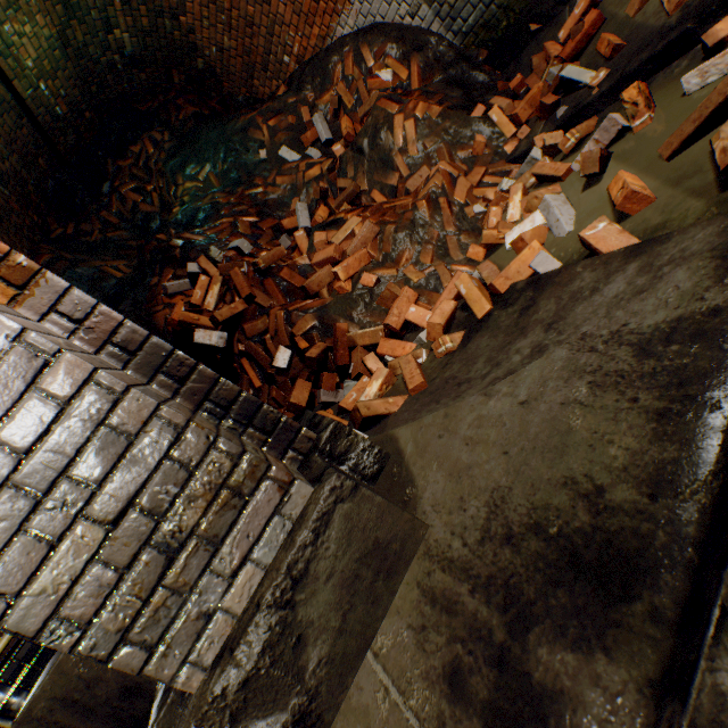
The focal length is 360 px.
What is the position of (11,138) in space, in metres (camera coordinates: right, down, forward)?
(-4.44, -2.85, 4.59)

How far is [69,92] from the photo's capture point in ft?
16.1

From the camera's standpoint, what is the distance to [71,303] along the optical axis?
1.22m

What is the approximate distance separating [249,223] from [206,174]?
1.93 m

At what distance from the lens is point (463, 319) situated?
6.82 feet

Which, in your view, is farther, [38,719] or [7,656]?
[7,656]

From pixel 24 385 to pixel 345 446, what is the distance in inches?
39.0

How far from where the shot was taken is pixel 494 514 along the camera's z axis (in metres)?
1.10

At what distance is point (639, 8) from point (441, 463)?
336cm

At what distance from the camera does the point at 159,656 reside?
3.40 feet

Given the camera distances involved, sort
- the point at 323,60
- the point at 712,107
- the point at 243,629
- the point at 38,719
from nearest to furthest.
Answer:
the point at 243,629, the point at 38,719, the point at 712,107, the point at 323,60

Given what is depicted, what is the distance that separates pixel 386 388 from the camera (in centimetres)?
213

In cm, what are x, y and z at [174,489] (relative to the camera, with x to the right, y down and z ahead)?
(-55, 37, 106)

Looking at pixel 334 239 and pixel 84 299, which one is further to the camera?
pixel 334 239

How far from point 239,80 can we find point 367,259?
5085 millimetres

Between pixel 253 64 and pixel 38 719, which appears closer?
pixel 38 719

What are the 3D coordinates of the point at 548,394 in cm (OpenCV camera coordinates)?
(61, 10, 120)

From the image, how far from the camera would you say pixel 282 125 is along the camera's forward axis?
458 centimetres

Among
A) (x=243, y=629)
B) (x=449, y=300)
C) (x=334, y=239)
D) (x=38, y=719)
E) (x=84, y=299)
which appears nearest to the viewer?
(x=243, y=629)

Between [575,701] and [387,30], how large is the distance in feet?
17.9

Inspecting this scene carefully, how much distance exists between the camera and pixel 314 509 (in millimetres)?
1122

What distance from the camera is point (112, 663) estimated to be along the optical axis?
0.99 metres

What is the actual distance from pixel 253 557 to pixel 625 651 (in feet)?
3.14
